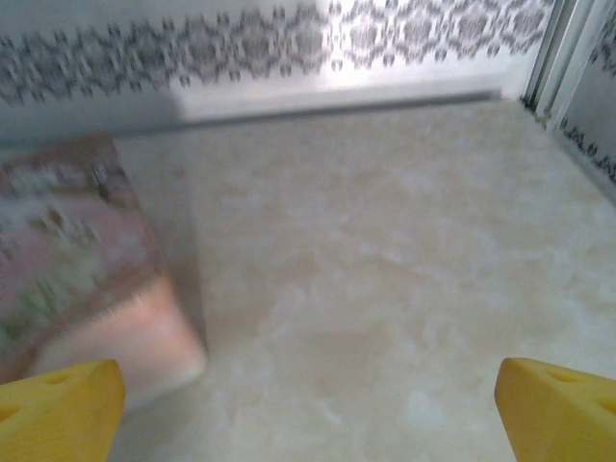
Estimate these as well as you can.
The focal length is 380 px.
### Would you say the tin at 72,260 or pixel 583,192 is farther from the camera?
pixel 583,192

### What depth does the camera see the back wall at 290,43 at (inches)?
approximately 16.5 inches

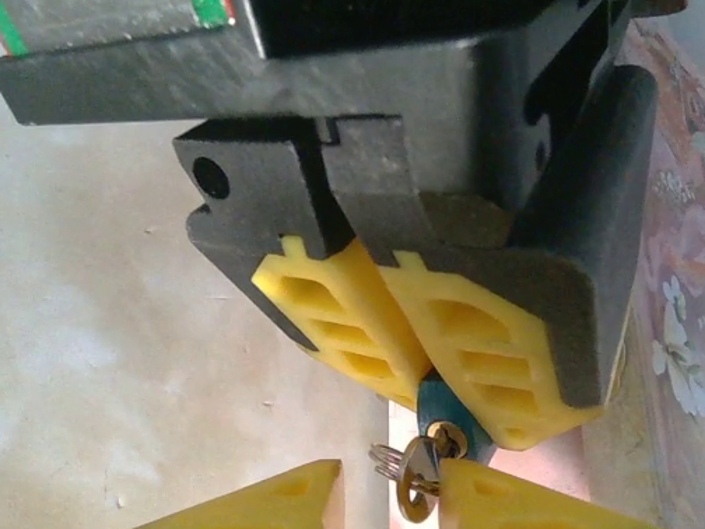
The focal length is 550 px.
### Would you say the key at 417,477 or pixel 9,417 is farther from the camera?
pixel 9,417

### What depth does the camera see pixel 501,407 at (inches)?
approximately 3.3 inches

